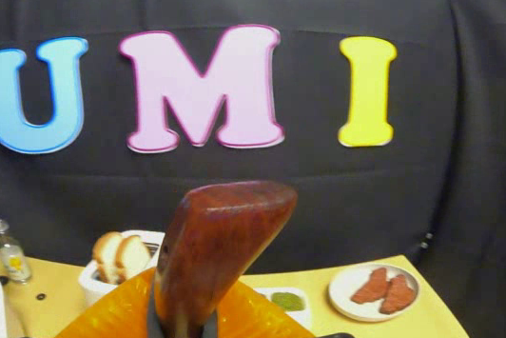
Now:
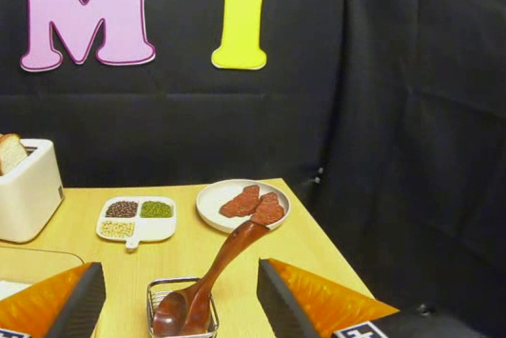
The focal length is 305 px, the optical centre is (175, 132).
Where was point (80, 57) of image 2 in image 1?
[199, 139]
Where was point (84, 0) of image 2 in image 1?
[201, 71]
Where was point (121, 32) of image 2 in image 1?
[245, 111]
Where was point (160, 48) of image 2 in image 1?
[287, 128]
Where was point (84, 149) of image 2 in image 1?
hidden
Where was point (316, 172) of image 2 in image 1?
[424, 238]
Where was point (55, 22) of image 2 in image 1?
[169, 97]
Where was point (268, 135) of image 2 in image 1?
[389, 211]
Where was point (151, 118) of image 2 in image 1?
hidden
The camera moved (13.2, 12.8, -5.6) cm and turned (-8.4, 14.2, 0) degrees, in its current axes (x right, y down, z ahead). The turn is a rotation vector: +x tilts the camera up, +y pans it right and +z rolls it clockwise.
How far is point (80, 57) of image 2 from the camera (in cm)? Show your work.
Same point in image 1: (199, 139)
Lens distortion: too large to triangulate
Estimated depth ≈ 72.4 cm
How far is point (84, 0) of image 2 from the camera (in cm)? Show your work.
Same point in image 1: (201, 71)
Lens distortion: too large to triangulate
Estimated depth ≈ 68.3 cm
